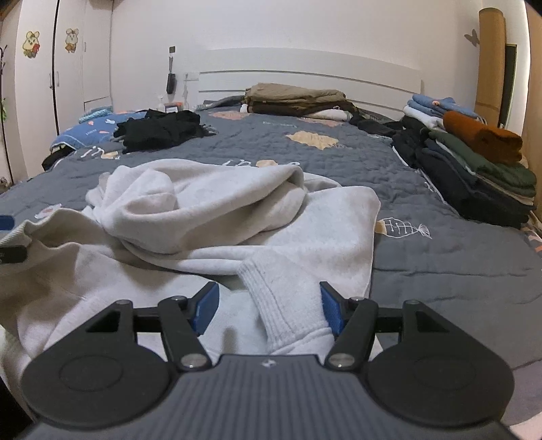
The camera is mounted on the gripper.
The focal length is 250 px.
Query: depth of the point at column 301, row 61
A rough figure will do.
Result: 1.5 m
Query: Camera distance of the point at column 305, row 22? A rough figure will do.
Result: 1.4 m
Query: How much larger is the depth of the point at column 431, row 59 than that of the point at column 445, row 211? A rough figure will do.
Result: 0.8 m
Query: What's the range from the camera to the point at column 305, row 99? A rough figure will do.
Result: 1.4 m
